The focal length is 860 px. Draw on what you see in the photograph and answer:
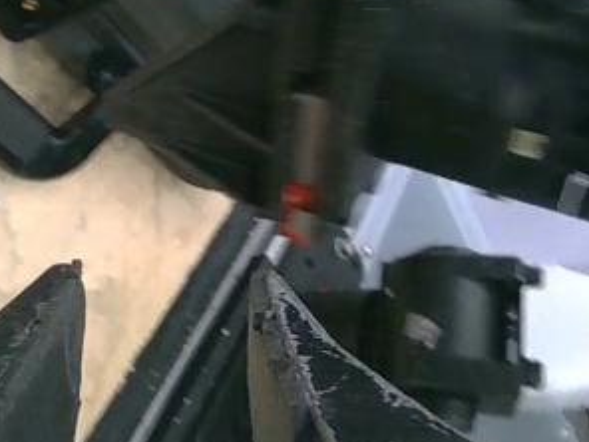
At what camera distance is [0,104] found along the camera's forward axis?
339 mm

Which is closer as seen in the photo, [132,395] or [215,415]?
[132,395]

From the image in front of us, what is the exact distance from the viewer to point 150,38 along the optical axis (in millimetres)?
358

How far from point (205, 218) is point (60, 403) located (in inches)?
13.94

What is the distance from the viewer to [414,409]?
92mm

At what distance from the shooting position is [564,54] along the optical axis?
211 mm

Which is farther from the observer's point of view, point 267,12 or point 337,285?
point 337,285

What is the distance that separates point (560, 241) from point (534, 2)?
58.9 centimetres

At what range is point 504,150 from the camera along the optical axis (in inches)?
8.64

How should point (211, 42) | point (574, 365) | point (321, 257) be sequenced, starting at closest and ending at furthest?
point (211, 42), point (574, 365), point (321, 257)

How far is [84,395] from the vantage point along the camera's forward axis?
39.5 cm

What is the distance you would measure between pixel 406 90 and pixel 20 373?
0.484 feet

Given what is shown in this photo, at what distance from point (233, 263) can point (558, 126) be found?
0.302 metres

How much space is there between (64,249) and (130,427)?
0.093m

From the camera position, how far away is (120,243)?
423mm

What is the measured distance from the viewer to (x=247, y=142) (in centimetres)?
27.0

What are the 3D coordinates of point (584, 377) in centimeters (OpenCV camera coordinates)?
(13.0, 7.0, 40.9)

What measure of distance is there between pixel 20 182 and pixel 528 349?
0.246 metres

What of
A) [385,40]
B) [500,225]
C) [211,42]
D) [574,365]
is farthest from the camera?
[500,225]

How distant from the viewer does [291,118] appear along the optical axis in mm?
234

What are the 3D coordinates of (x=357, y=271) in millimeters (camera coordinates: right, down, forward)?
(41, 33, 594)

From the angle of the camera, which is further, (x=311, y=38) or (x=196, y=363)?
(x=196, y=363)

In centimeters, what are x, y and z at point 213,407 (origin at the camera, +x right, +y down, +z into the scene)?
(-4.4, 9.7, 45.9)
